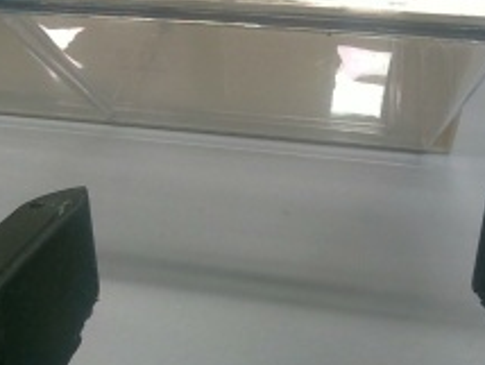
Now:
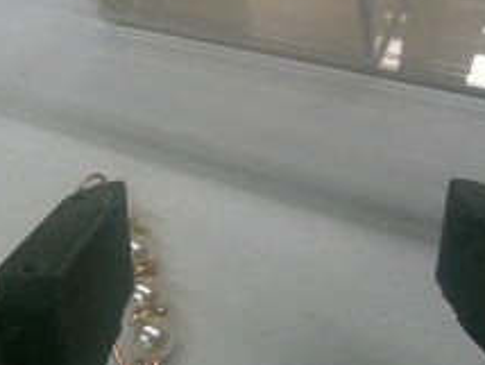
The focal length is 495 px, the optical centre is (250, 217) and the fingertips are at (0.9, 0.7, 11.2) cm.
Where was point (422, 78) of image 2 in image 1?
[159, 122]
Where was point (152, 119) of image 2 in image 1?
out of view
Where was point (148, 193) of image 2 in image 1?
out of view
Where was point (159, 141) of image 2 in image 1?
out of view
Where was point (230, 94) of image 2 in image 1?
out of view
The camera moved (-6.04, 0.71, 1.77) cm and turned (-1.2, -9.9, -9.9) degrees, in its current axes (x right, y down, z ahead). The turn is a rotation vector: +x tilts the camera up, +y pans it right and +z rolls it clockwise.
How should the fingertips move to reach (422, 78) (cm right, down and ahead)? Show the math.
Same point in image 1: (159, 122)
Lens distortion: small
Corrected for the turn = (159, 122) rotated by (1.2, 9.9, 9.9) degrees = (263, 106)
Parallax in x = 263 − 422 = -159 px
Pixels from centre = 263 − 250 = 13 px
Depth = (focal length × move right − pixels from centre × move ahead) ÷ parallax = (495 × (-6.04) − 13 × 1.77) ÷ (-159) = (-2989.8 − 23.01) ÷ (-159) = -3012.81 ÷ (-159) = 18.9 cm
Right of the camera = (x − centre x) × depth ÷ focal length = (422 − 250) × 18.9 ÷ 495 = 6.6 cm
Down from the camera = (y − centre y) × depth ÷ focal length = (78 − 217) × 18.9 ÷ 495 = -5.3 cm
From the fingertips = (right, down, depth) − fingertips = (6.6, -5.3, 18.9) − (0.9, 0.7, 11.2) = (5.7, -6.0, 7.7) cm
Between the fingers? no
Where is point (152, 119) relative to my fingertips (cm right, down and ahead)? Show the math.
Same point in image 1: out of view, so can't triangulate
Depth ≈ 19.2 cm
Right of the camera = (x − centre x) × depth ÷ focal length = (152 − 250) × 19.2 ÷ 495 = -3.8 cm
Down from the camera = (y − centre y) × depth ÷ focal length = (119 − 217) × 19.2 ÷ 495 = -3.8 cm
From the fingertips = (right, down, depth) − fingertips = (-3.8, -3.8, 19.2) − (0.9, 0.7, 11.2) = (-4.7, -4.5, 8.0) cm
Between the fingers? no
